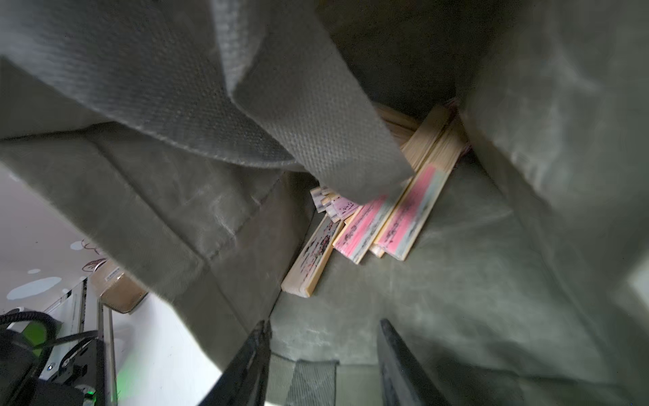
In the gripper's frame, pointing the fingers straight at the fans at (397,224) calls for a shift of 0.08 m to the right and 0.04 m down.
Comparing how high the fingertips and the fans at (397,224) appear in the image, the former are lower.
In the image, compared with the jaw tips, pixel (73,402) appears lower.
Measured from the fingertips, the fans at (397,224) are 0.17 m away.
